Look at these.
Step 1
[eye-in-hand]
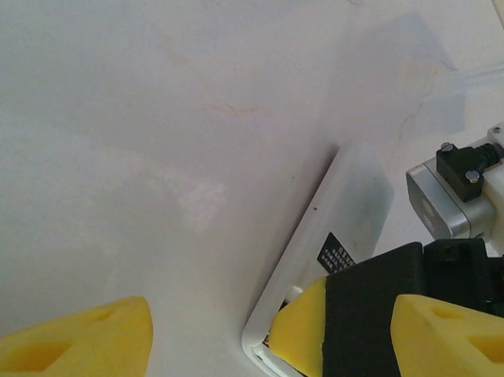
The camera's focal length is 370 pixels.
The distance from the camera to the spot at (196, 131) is one hundred fifty-three millimetres.
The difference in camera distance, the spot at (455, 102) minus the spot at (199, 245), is two hundred fifty-seven millimetres.
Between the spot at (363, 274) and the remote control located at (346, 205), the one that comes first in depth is the spot at (363, 274).
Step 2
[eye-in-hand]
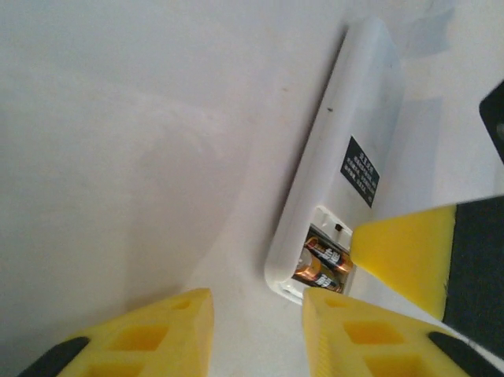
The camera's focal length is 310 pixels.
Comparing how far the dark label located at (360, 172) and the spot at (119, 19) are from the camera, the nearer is the spot at (119, 19).
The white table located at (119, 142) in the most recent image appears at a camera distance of seventy-nine millimetres.
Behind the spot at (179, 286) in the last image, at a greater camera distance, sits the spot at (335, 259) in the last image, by thirty-four millimetres.
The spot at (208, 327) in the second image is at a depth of ninety millimetres.
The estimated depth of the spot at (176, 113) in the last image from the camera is eighty-nine millimetres.
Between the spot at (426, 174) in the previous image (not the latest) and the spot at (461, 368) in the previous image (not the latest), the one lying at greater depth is the spot at (426, 174) in the previous image (not the latest).
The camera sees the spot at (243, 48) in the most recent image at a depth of one hundred six millimetres.
